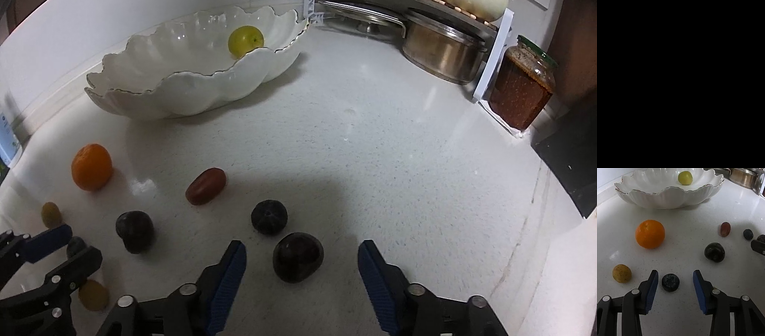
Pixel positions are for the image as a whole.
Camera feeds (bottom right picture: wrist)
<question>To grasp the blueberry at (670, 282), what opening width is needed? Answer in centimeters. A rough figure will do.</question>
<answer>2 cm</answer>
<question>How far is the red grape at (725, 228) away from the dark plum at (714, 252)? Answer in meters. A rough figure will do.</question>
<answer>0.06 m</answer>
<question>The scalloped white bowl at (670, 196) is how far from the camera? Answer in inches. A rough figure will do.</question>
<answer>6 in</answer>
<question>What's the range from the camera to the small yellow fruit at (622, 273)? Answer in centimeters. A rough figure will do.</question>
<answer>11 cm</answer>
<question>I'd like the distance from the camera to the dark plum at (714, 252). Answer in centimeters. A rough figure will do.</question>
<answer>13 cm</answer>
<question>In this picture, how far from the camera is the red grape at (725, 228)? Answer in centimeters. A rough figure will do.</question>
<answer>16 cm</answer>
